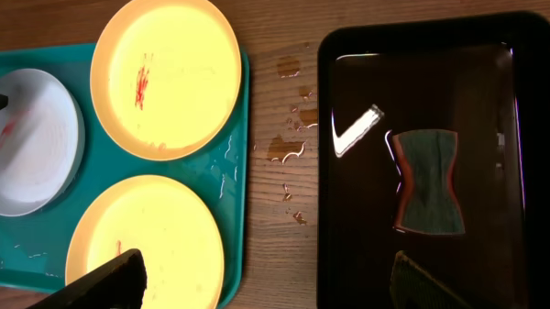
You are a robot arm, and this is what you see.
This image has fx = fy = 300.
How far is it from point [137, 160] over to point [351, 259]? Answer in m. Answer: Close to 0.262 m.
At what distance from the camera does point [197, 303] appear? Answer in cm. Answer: It's 30.2 cm away.
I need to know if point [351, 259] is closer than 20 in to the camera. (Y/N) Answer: Y
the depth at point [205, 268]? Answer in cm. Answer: About 30.5 cm from the camera.
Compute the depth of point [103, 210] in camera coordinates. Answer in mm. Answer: About 334 mm from the camera.
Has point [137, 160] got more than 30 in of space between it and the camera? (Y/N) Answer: N
